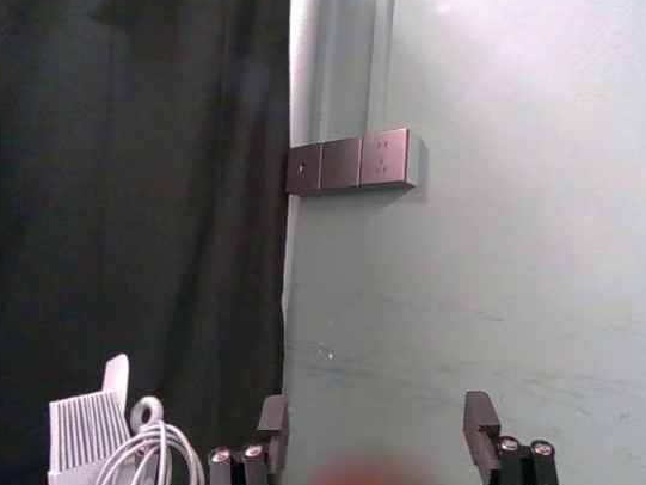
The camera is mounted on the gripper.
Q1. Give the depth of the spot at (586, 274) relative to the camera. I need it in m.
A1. About 0.574 metres.

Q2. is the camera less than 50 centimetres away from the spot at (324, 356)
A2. no

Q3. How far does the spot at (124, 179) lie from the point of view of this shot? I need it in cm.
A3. 76.1 centimetres, roughly.

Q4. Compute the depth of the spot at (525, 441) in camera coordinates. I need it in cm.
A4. Estimated at 60.2 centimetres.

